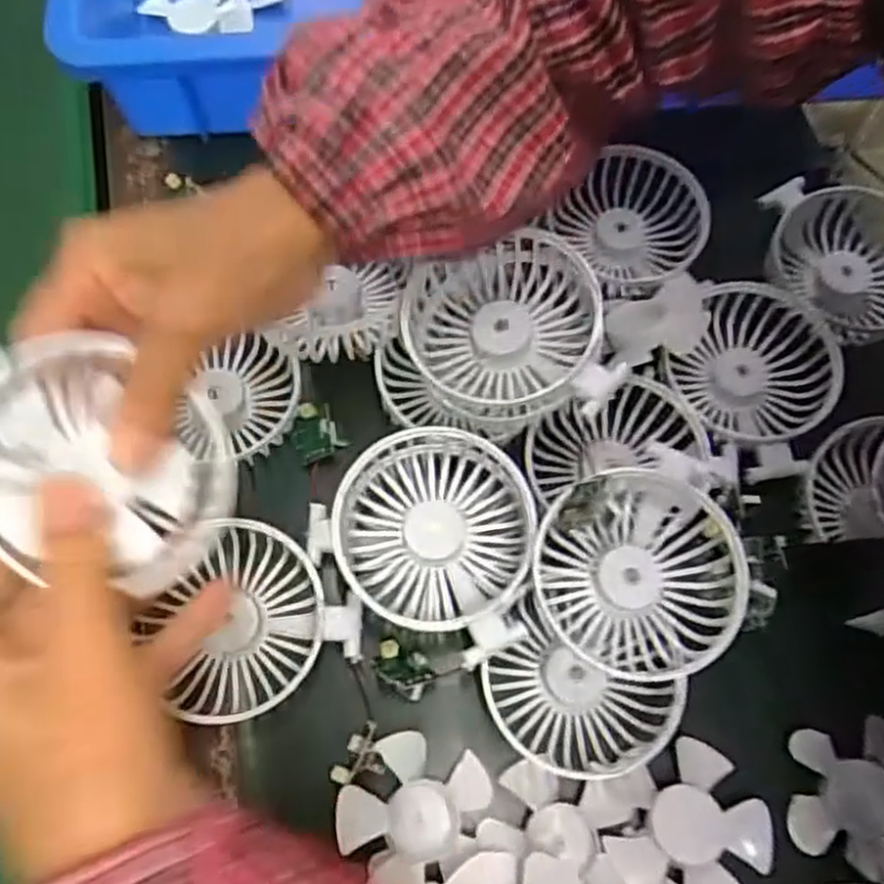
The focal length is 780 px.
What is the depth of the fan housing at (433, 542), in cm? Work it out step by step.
Endpoints: (331, 527), (537, 527)
Actual size: about 9.6 cm
Size in pixels = 537 - 331 = 206 px
Distance from the camera = focal length * actual size / size in pixels = 780 * 9.6 / 206 = 36.3 cm
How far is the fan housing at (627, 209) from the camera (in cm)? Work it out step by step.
Endpoints: (587, 175), (690, 266)
Actual size: about 8.0 cm
Size in pixels = sqrt((690 - 587)^2 + (266 - 175)^2) = 137 px
Distance from the camera = focal length * actual size / size in pixels = 780 * 8.0 / 137 = 45.5 cm
